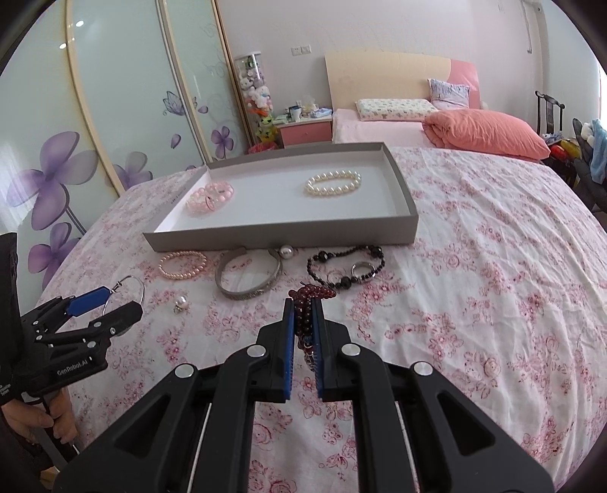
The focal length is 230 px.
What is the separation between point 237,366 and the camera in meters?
0.064

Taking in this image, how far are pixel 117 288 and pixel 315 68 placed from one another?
7.350 feet

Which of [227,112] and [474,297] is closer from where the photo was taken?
[474,297]

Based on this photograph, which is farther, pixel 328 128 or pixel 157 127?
pixel 328 128

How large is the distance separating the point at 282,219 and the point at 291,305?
6.94 inches

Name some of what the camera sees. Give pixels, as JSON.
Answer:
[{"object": "bangle", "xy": [133, 283]}, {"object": "dark red bead bracelet", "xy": [315, 293]}]

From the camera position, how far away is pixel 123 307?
0.473 ft

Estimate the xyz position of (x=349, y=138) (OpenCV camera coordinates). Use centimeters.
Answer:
(28.6, -65.8, 130.2)

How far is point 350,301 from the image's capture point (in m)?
0.183

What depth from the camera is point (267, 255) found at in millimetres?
239

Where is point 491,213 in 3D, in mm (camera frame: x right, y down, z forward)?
(239, -42, 224)

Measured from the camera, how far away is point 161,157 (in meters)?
1.119

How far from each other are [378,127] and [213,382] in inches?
65.29

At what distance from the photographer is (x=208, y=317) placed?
192 millimetres

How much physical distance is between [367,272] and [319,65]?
7.261 feet

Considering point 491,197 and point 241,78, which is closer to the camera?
point 491,197

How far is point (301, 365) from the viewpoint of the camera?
0.496ft

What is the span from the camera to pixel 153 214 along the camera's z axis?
0.374 metres
